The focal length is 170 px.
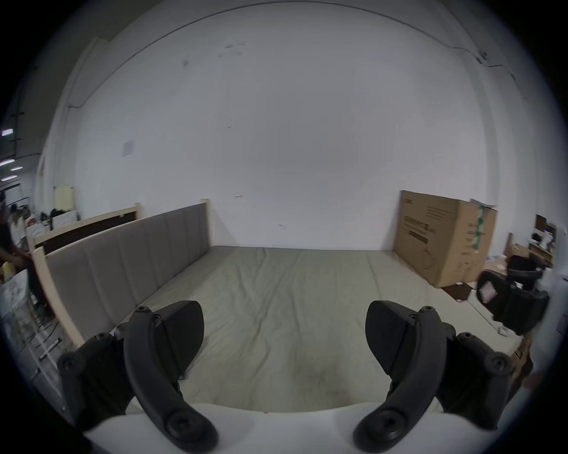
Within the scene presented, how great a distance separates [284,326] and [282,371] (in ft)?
0.604

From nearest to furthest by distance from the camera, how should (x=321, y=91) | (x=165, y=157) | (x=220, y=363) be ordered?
(x=220, y=363) → (x=321, y=91) → (x=165, y=157)

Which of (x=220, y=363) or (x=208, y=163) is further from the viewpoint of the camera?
(x=208, y=163)

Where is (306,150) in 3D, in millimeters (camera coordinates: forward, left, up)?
(1089, -154, 545)

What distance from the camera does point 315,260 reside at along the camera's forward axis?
3.489ft

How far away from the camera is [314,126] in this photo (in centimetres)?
103.6

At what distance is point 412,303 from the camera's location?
570 mm

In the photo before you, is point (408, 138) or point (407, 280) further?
point (408, 138)

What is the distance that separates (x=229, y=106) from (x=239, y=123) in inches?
7.12

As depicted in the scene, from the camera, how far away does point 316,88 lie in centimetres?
94.9

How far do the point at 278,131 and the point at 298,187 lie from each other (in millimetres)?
431

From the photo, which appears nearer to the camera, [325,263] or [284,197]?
[325,263]

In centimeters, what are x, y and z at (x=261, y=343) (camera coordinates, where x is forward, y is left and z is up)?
(45.3, 7.2, -36.8)

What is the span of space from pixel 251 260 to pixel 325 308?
58.6cm

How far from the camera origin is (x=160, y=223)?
2.322ft

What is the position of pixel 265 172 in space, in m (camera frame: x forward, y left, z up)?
(1.154, 0.131, 0.396)

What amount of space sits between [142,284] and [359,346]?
0.907m

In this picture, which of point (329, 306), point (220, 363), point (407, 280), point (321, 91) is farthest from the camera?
point (321, 91)

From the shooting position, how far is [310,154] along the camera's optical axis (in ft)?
3.597

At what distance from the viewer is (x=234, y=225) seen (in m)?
1.271

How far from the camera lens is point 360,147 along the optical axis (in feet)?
3.427

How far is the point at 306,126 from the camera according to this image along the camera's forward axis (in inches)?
41.05

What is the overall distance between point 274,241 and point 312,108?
3.420 feet
